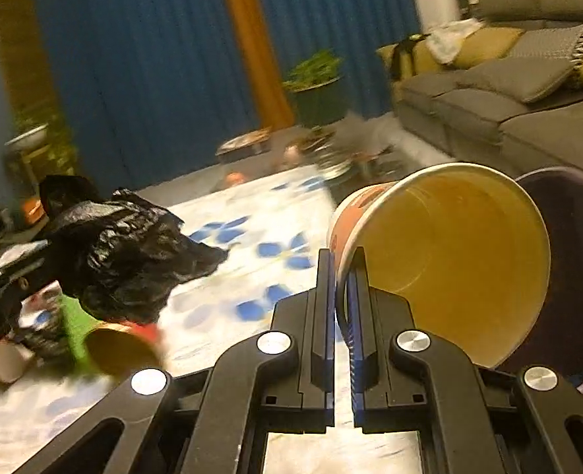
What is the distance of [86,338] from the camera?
337 mm

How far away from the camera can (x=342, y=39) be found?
3108 millimetres

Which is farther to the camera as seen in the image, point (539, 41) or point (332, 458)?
point (539, 41)

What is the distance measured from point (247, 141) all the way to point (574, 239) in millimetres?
1716

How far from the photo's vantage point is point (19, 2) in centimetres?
249.0

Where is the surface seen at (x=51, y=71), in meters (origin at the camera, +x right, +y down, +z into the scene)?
(-2.212, -1.346, 2.974)

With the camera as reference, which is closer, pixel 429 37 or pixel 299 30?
pixel 429 37

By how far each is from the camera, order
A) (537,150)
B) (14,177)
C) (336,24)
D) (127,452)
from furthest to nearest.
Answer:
(336,24) > (14,177) > (537,150) > (127,452)

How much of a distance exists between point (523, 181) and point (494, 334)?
0.863 feet

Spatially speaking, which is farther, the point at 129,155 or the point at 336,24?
the point at 129,155

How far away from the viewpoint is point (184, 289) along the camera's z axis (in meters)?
0.494

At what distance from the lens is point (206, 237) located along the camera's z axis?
2.011 feet

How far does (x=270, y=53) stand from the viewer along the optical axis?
10.218ft

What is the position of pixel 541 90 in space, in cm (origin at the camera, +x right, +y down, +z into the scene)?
(102.6, -57.2, 136.7)

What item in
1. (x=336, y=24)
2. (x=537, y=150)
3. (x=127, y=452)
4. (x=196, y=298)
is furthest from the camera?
(x=336, y=24)

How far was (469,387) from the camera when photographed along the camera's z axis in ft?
0.224

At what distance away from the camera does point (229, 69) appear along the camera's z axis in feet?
10.319

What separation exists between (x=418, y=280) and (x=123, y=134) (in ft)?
11.815

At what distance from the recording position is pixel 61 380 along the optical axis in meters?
0.385

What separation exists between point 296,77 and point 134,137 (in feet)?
7.606

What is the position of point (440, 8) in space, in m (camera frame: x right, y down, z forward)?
(1.159, -1.781, 2.685)

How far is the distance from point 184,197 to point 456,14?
259.3cm

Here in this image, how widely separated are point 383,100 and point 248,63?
1215mm
